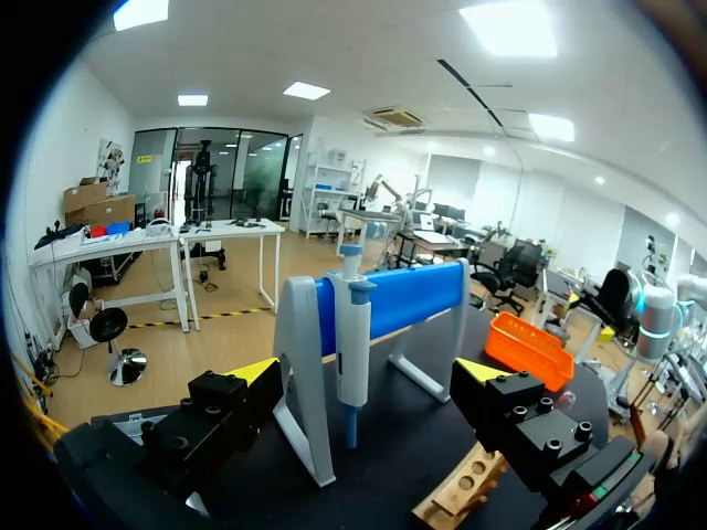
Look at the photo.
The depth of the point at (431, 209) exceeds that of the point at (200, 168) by 1.3 m.
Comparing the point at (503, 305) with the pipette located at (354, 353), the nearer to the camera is the pipette located at (354, 353).
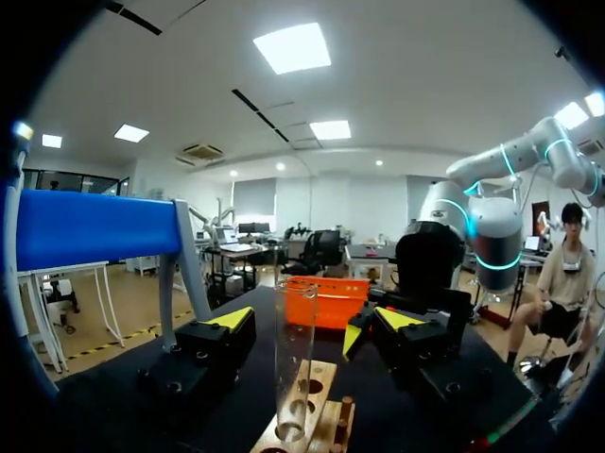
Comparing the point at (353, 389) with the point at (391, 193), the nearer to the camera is the point at (353, 389).
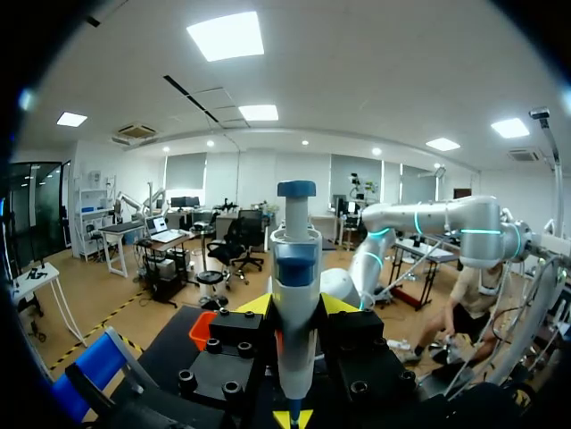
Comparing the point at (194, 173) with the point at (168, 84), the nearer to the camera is the point at (168, 84).
